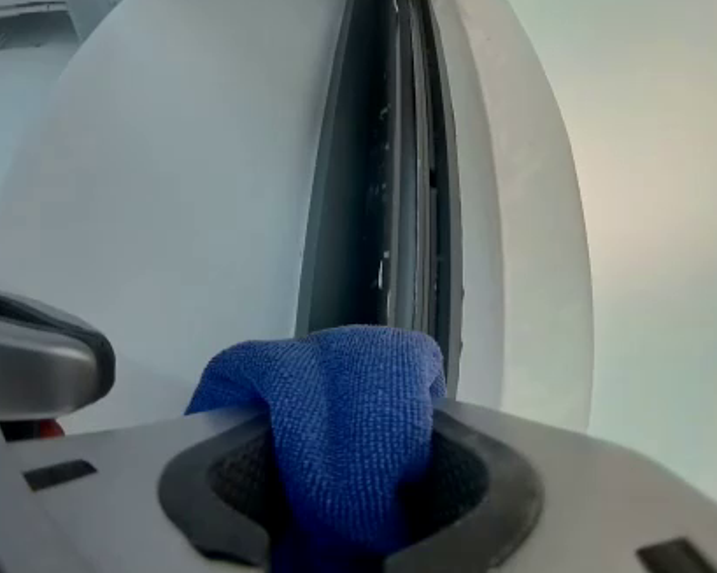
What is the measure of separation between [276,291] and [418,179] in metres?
0.126

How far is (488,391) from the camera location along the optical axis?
160mm

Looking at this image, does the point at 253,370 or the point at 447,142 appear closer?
the point at 253,370

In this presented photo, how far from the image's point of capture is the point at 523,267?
6.14 inches

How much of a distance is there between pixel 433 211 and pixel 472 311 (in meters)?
0.067

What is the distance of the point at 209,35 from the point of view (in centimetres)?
16.6

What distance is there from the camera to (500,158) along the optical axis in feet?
0.570

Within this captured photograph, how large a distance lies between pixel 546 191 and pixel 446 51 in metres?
0.169

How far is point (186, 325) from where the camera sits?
0.161 meters

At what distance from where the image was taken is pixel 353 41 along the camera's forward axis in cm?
19.5

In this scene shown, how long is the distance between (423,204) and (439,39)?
0.187 metres

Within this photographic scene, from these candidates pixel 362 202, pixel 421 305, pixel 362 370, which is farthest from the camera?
pixel 362 202

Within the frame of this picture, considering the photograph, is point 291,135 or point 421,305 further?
point 291,135

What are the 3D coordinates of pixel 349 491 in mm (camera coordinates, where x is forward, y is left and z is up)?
(73, 2, -64)

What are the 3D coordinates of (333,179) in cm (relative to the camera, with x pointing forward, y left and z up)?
(17.4, 1.7, 7.4)

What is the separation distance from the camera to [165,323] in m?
0.154

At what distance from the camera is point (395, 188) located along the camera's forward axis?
0.149 metres
